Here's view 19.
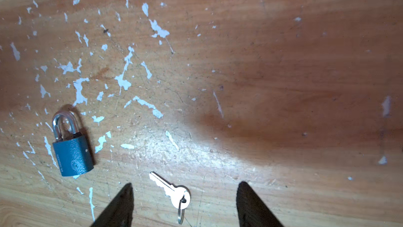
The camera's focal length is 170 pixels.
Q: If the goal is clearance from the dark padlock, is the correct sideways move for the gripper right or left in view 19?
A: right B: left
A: A
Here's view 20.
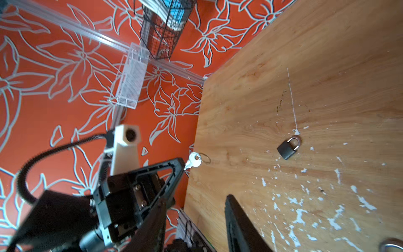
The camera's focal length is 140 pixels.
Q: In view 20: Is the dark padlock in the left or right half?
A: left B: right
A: B
